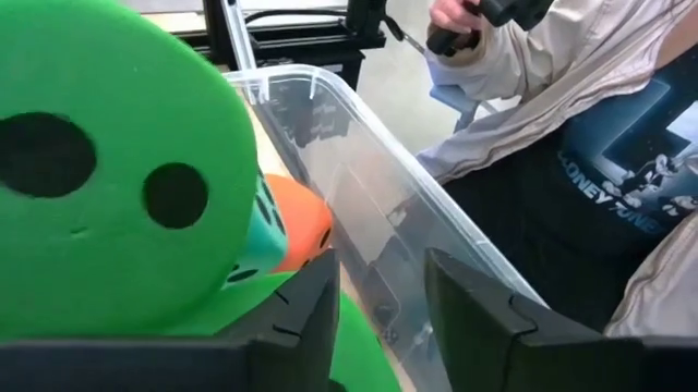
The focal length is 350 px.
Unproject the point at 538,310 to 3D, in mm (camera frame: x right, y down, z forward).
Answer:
(35, 21, 67)

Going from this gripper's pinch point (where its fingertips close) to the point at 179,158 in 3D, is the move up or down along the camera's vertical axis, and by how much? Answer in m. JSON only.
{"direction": "up", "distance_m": 0.030}

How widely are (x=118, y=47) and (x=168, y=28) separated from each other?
22.13 inches

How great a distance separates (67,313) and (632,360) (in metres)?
0.099

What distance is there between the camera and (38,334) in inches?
2.81

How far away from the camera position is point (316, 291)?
0.247ft

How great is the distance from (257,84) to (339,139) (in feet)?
0.229

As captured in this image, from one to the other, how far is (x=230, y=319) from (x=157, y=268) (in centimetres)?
3.8

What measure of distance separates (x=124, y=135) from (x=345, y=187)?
0.203 m

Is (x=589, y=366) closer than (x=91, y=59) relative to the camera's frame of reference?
Yes

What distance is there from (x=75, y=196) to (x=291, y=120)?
0.714ft

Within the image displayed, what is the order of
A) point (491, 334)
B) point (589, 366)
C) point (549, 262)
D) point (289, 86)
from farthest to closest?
point (549, 262)
point (289, 86)
point (491, 334)
point (589, 366)

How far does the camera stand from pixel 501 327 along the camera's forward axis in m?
0.062

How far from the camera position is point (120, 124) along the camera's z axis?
0.079m

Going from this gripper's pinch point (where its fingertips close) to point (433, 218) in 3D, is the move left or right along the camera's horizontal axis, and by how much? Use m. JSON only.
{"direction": "right", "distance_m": 0.036}

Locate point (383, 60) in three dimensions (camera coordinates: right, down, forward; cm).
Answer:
(18.2, -80.8, 204.7)

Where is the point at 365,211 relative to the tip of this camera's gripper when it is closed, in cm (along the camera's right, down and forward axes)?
(0.0, -1.0, 15.2)

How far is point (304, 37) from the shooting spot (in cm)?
59.8

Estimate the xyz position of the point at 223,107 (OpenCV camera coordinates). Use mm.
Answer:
(-36, -26, 99)

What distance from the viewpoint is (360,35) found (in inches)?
24.00

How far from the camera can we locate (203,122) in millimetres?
94

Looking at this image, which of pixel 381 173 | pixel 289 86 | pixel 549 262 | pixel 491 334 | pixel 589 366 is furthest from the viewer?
pixel 549 262

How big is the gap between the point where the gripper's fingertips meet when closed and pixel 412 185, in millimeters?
108

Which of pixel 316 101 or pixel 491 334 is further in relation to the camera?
pixel 316 101

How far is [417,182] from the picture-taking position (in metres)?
0.206

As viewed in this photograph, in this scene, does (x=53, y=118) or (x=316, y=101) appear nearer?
(x=53, y=118)

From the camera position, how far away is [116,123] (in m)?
0.078
